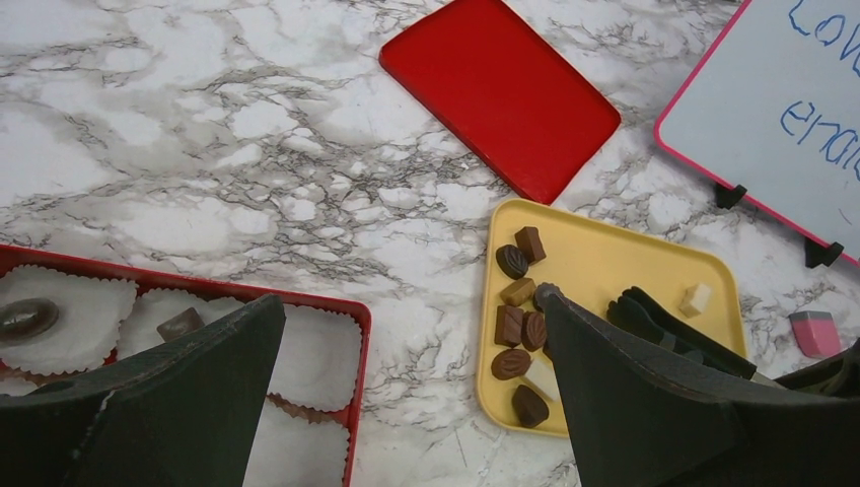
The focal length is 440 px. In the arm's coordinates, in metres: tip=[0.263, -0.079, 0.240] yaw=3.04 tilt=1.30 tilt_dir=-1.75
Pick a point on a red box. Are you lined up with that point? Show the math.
Red box: pixel (79, 264)
Going straight down, the gripper lands at: (341, 383)
Gap right in the picture ≈ -0.177 m
Gap up in the picture ≈ 0.062 m
Picture right, in the arm's axes = (cos(yaw), sin(yaw)) = (cos(3.04), sin(3.04)) = (-0.995, 0.101)
Picture up, in the arm's axes = (-sin(yaw), cos(yaw)) = (-0.101, -0.995)
Move = gap right · picture right + gap up · picture up = -0.177 · (-0.995, 0.101) + 0.062 · (-0.101, -0.995) = (0.170, -0.080) m
Target = tip + move = (0.263, -0.079) + (0.170, -0.080) = (0.433, -0.159) m
Length of the move = √(0.170² + (-0.080)²) = 0.188 m
Lined up (within 0.02 m)? 0.188 ≥ 0.02, so no
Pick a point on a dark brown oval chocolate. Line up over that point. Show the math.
Dark brown oval chocolate: pixel (511, 362)
Going straight down, the gripper lands at: (341, 383)
Gap right in the picture ≈ 0.142 m
Gap up in the picture ≈ 0.023 m
Picture right, in the arm's axes = (cos(yaw), sin(yaw)) = (cos(3.04), sin(3.04)) = (-0.995, 0.101)
Picture up, in the arm's axes = (-sin(yaw), cos(yaw)) = (-0.101, -0.995)
Move = gap right · picture right + gap up · picture up = 0.142 · (-0.995, 0.101) + 0.023 · (-0.101, -0.995) = (-0.144, -0.009) m
Target = tip + move = (0.263, -0.079) + (-0.144, -0.009) = (0.119, -0.088) m
Length of the move = √((-0.144)² + (-0.009)²) = 0.144 m
Lined up before moving (within 0.02 m)? 0.144 ≥ 0.02, so no
